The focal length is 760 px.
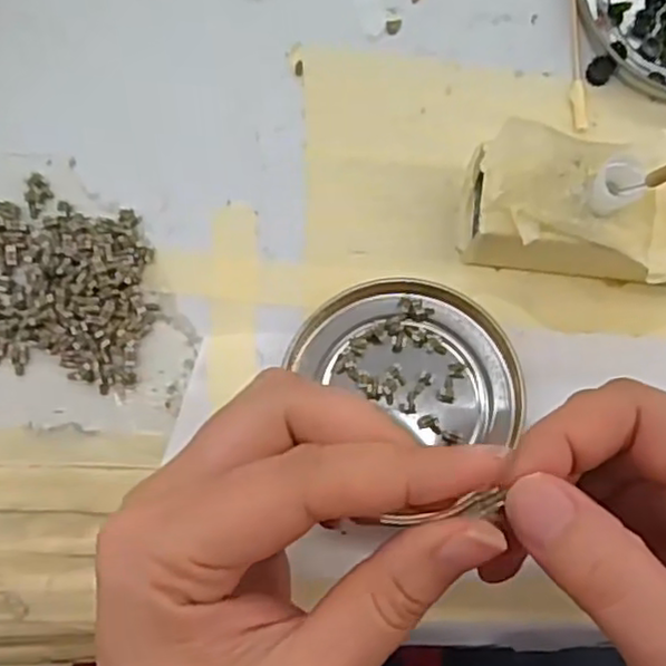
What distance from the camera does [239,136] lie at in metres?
0.279

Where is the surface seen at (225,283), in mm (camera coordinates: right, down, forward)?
(-33, -14, 268)

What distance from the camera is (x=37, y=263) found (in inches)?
10.42

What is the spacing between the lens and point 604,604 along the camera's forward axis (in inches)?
5.90

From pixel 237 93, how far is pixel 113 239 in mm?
66

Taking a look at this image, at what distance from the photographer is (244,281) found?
0.877 ft

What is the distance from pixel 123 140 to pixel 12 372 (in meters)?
0.085

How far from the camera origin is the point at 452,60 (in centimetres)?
28.3

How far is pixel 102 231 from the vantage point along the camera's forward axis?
0.268 m

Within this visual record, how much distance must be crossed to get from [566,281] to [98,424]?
0.539ft

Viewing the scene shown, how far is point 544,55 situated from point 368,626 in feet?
0.701

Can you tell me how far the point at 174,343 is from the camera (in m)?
0.265

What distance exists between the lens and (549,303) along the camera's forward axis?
0.262 meters

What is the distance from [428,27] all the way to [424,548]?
19.9 cm

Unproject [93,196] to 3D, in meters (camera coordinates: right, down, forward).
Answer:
(-0.075, -0.041, 0.276)

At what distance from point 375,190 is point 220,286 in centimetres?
6.2

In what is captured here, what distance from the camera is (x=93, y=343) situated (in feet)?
0.857

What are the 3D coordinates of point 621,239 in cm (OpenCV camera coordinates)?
(9.1, -2.9, 23.3)
